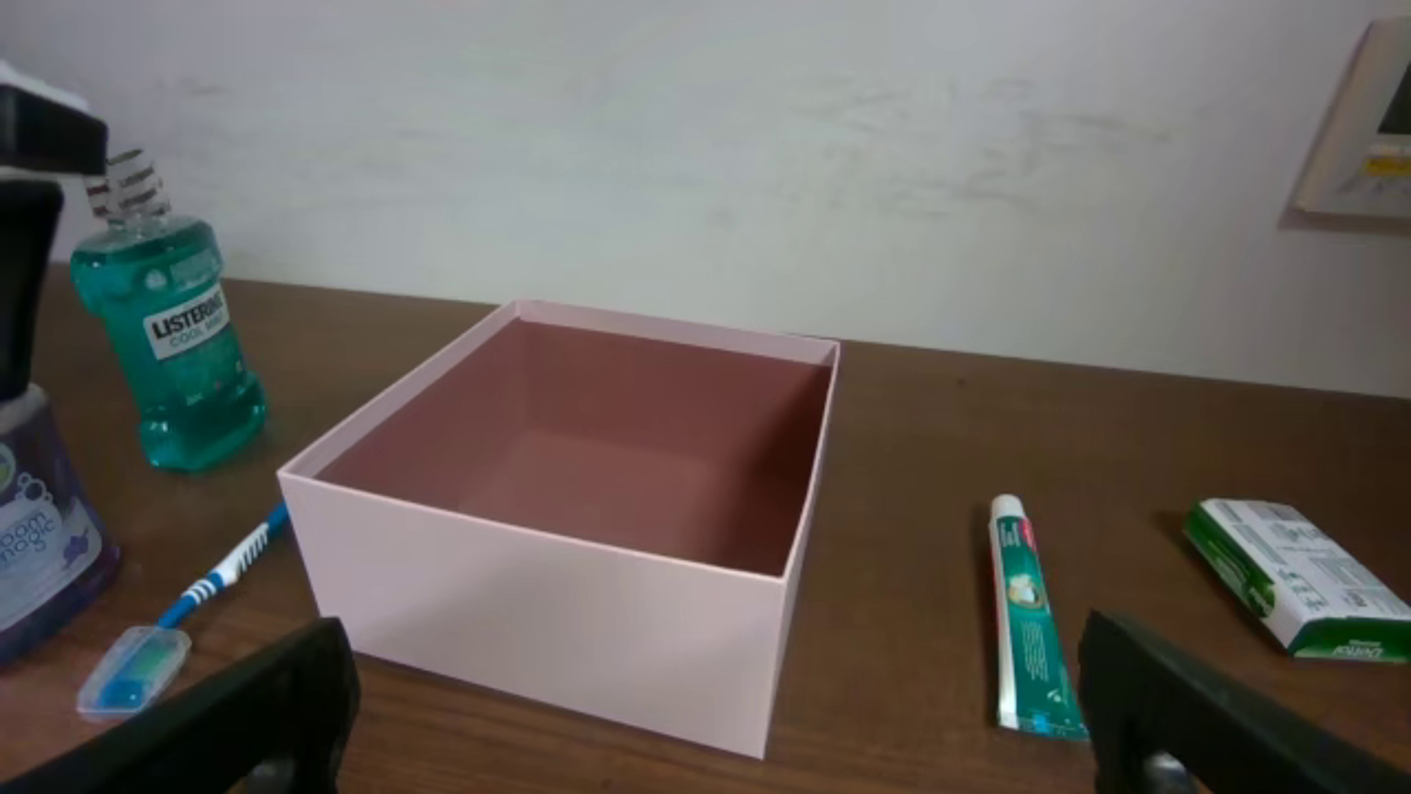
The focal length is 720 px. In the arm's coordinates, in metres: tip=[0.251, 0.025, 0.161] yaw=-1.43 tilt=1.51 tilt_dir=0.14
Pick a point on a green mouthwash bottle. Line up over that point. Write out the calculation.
Green mouthwash bottle: at (166, 331)
Going straight down, the gripper lands: below the image
Offset right in the image: about -0.284 m
Offset up in the image: about 0.283 m
Image right, in the arm's axes = (cos(yaw), sin(yaw)) = (cos(-1.43), sin(-1.43)) = (0.140, -0.990)
Image up, in the arm's axes = (-sin(yaw), cos(yaw)) = (0.990, 0.140)
Move = offset right * image right + offset up * image up = -0.284 * (0.140, -0.990) + 0.283 * (0.990, 0.140) = (0.240, 0.321) m
New position = tip + move = (0.251, 0.025) + (0.240, 0.321) = (0.491, 0.346) m
Distance to move = sqrt(0.240^2 + 0.321^2) = 0.401 m
Lined up before moving (within 0.02 m)? 0.401 >= 0.02, so no
